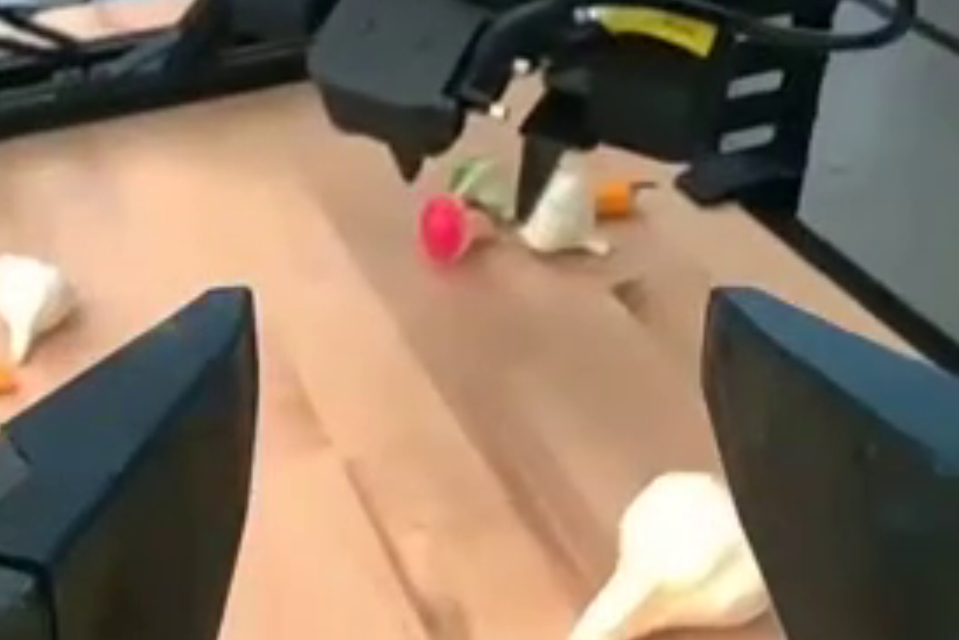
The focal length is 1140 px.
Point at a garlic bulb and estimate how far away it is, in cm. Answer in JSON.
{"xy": [691, 575], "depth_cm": 32.4}
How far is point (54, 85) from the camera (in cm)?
64.2
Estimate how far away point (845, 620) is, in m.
0.082
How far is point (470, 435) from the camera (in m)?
0.421
